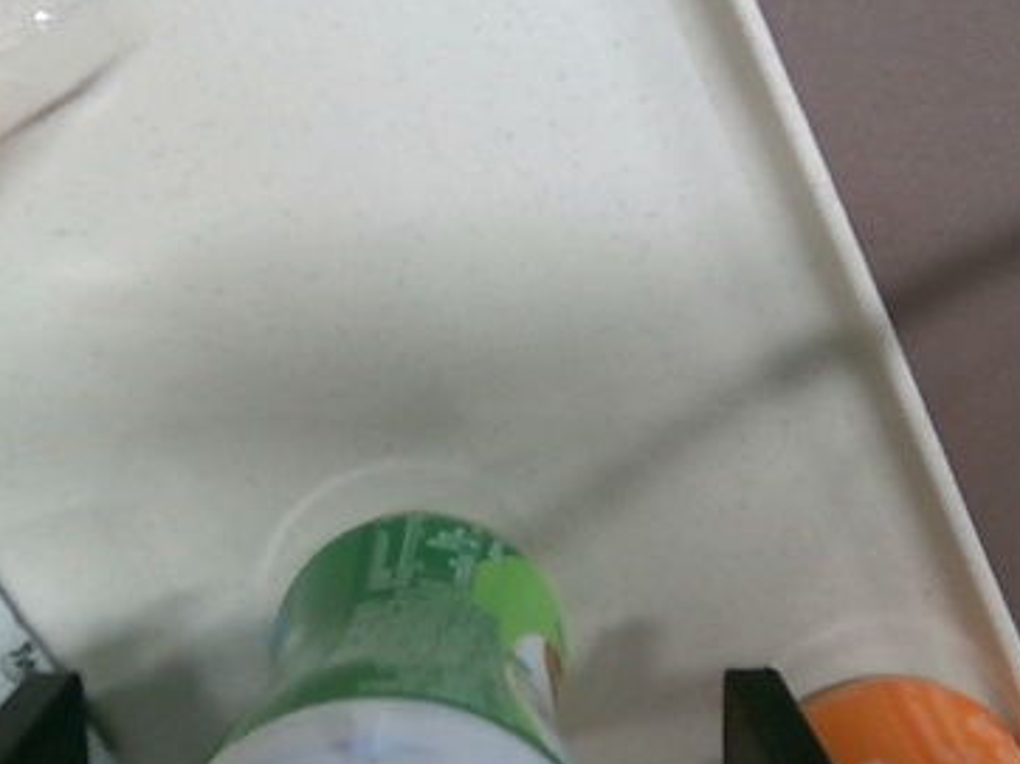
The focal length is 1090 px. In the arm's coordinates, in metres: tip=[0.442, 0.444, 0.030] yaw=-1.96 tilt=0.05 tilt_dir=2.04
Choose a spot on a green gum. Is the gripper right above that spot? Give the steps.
Green gum: pixel (415, 728)
Spot straight below the gripper: (415, 682)
Offset right in the image ~ 0.004 m
Offset up in the image ~ 0.016 m, ignoring height (the point only appears below the landing spot because of the viewpoint)
Image right, in the arm's axes = (cos(yaw), sin(yaw)) = (cos(-1.96), sin(-1.96)) = (-0.379, -0.925)
Image up, in the arm's axes = (-sin(yaw), cos(yaw)) = (0.925, -0.379)
Move = offset right * image right + offset up * image up = 0.004 * (-0.379, -0.925) + 0.016 * (0.925, -0.379) = (0.013, -0.010) m
New position = tip + move = (0.442, 0.444) + (0.013, -0.010) = (0.455, 0.434) m
Distance to move = sqrt(0.013**2 + (-0.010)**2) = 0.016 m
Lined up (within 0.02 m)? 0.016 < 0.02, so yes
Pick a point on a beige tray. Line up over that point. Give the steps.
Beige tray: pixel (415, 142)
Spot straight below the gripper: (415, 682)
Offset right in the image ~ -0.001 m
Offset up in the image ~ 0.075 m
Image right, in the arm's axes = (cos(yaw), sin(yaw)) = (cos(-1.96), sin(-1.96)) = (-0.379, -0.925)
Image up, in the arm's axes = (-sin(yaw), cos(yaw)) = (0.925, -0.379)
Move = offset right * image right + offset up * image up = -0.001 * (-0.379, -0.925) + 0.075 * (0.925, -0.379) = (0.070, -0.028) m
New position = tip + move = (0.442, 0.444) + (0.070, -0.028) = (0.512, 0.416) m
Distance to move = sqrt(0.070**2 + (-0.028)**2) = 0.075 m
Lined up to begin with (within 0.02 m)? 0.075 >= 0.02, so no
